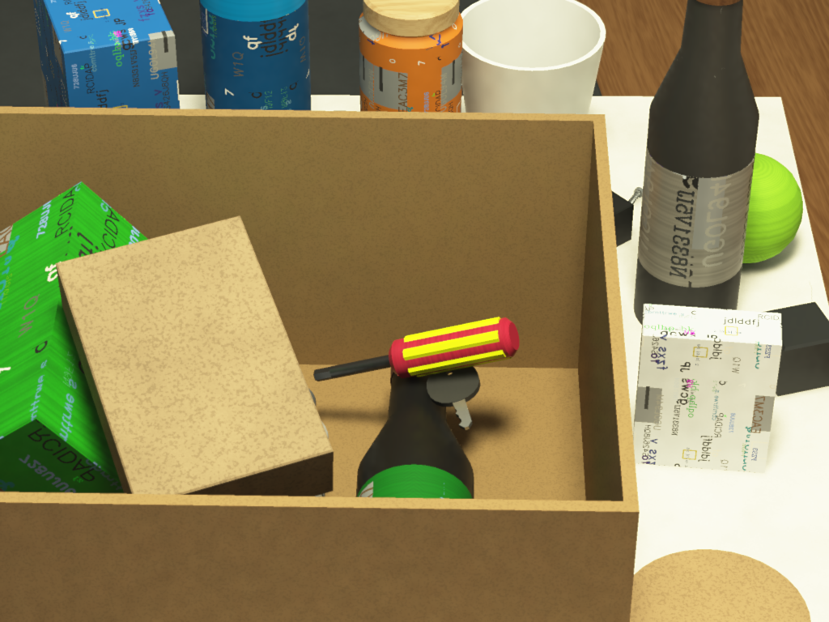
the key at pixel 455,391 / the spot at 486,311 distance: 0.08 m
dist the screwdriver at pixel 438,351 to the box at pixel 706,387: 0.14 m
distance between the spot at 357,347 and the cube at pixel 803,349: 0.25 m
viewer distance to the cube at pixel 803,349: 1.24 m
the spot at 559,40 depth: 1.41 m
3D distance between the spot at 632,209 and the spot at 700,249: 0.11 m
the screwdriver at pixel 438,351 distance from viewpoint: 1.17 m
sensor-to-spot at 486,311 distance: 1.25 m
